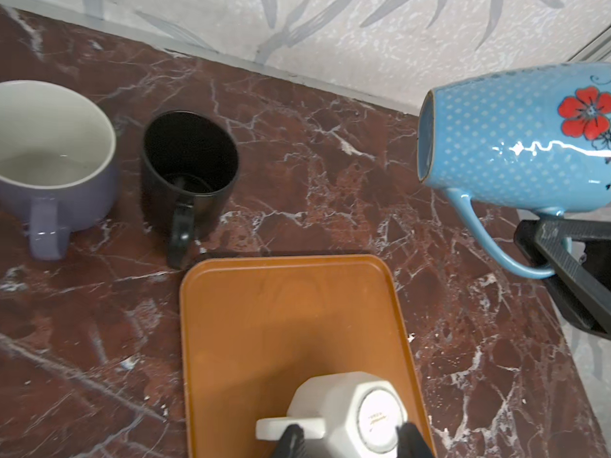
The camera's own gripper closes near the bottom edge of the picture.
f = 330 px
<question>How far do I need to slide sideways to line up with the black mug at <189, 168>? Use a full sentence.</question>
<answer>With respect to the gripper tips, the lateral displacement of the black mug at <189, 168> is 0.167 meters left.</answer>
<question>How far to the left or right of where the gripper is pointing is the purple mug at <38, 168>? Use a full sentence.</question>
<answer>The lateral move that lines the hand up with the purple mug at <38, 168> is 0.285 meters left.</answer>
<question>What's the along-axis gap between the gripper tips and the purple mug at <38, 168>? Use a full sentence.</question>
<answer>The forward distance from the fingertips along the gripper's axis to the purple mug at <38, 168> is 0.246 meters.</answer>
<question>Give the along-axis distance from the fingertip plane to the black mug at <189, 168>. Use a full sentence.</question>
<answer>In the pointing direction, the distance still to close between the jaws and the black mug at <189, 168> is 0.289 meters.</answer>
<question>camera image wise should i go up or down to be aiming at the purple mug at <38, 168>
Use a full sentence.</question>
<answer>For pointing at the purple mug at <38, 168>, the required shift in the wrist image is up.</answer>
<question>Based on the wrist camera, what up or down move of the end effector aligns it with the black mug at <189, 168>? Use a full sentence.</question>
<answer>The gripper's vertical error to the black mug at <189, 168>, expressed in its own frame, is 0.011 meters up.</answer>
